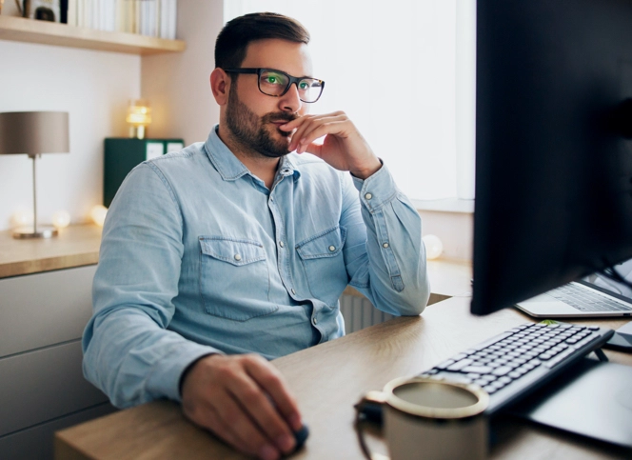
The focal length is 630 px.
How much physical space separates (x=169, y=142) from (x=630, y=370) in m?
2.34

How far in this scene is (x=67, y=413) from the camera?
209 centimetres

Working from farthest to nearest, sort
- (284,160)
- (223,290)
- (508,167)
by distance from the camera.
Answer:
1. (284,160)
2. (223,290)
3. (508,167)

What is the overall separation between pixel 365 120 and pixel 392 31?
33cm

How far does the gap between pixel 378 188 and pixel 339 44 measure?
50.2 inches

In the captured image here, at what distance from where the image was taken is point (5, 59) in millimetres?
2529

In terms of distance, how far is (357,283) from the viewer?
143 cm

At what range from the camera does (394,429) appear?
533mm

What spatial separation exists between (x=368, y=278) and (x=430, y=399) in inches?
33.1

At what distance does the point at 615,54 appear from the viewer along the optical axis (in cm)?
80

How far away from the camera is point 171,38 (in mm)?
2951

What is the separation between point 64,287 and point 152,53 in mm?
1410

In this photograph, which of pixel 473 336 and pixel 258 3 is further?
pixel 258 3

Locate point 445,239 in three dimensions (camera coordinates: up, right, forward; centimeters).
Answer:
(-3, 47, 231)

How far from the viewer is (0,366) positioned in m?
1.91

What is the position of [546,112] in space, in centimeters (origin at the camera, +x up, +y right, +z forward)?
(13, 25, 68)

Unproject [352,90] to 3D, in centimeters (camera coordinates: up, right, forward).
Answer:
(53, 14, 241)

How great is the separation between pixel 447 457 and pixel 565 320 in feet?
2.43

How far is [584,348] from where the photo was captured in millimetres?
875

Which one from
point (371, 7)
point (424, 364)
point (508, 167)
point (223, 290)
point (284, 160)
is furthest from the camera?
point (371, 7)

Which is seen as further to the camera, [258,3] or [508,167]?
[258,3]

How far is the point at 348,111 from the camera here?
95.7 inches

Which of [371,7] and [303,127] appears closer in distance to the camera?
[303,127]
